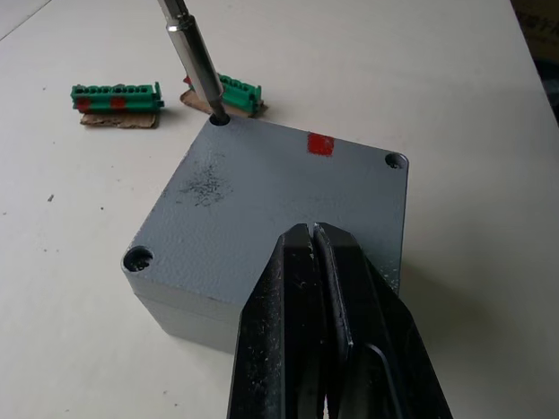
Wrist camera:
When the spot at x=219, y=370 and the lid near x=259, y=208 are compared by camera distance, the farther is the spot at x=219, y=370.
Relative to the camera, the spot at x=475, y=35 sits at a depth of 11.8 inches.
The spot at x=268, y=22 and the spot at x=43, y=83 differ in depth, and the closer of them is the spot at x=43, y=83.
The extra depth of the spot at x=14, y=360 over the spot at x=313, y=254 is 1.9 inches.
